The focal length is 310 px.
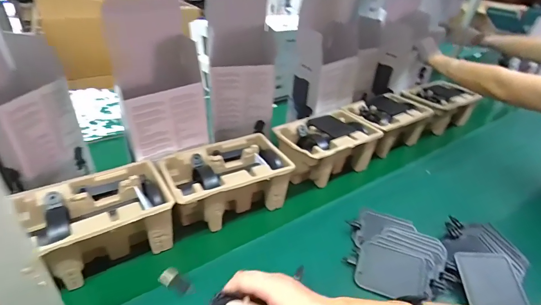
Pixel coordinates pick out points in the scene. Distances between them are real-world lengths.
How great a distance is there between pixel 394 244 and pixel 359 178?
0.261 metres

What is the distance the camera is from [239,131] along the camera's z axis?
2.468 ft

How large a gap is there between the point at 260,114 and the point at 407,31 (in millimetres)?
542

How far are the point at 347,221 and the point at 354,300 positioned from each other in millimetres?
269

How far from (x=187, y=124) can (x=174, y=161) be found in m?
0.077

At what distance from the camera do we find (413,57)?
0.984 meters

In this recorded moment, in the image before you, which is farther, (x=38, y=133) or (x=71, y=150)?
(x=71, y=150)

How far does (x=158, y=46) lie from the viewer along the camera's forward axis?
0.629 meters

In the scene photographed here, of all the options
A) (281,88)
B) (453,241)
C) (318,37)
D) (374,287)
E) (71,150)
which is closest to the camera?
(374,287)

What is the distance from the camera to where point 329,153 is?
62.5cm

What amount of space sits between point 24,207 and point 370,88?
928mm

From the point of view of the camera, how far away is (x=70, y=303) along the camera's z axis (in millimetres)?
457

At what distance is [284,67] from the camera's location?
42.02 inches

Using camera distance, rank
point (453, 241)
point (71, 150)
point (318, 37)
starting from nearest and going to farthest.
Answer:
point (453, 241) < point (71, 150) < point (318, 37)

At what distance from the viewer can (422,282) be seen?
476 mm

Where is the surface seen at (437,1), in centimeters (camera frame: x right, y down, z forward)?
(70.8, -63.8, 130.6)

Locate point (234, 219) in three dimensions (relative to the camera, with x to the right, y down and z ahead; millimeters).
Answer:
(-74, 137, 627)

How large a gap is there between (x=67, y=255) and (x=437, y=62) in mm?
1004

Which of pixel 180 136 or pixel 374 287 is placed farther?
pixel 180 136

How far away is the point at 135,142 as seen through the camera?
0.552 meters

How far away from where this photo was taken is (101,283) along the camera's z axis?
48.9cm

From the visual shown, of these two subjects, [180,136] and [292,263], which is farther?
[180,136]

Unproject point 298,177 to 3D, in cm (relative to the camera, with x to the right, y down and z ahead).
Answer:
(6.5, 5.7, 71.1)
